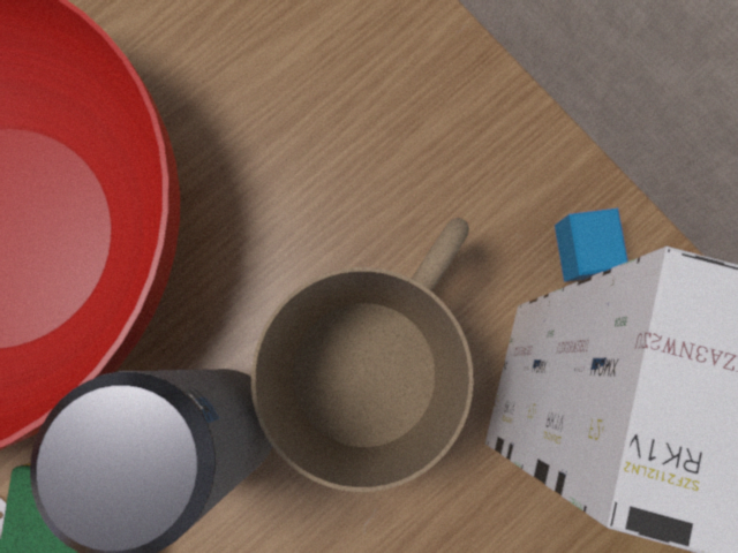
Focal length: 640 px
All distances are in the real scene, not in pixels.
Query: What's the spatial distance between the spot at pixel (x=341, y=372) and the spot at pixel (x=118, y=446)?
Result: 6 inches.
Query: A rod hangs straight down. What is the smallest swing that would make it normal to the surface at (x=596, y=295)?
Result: 90 deg.
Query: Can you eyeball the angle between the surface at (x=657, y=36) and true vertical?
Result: 0 deg.
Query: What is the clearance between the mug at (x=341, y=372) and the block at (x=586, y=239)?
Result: 2 inches.
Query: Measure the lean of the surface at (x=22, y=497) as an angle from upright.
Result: 90 deg.
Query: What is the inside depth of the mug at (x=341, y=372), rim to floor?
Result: 3 inches.
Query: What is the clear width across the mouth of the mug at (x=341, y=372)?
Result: 3 inches.
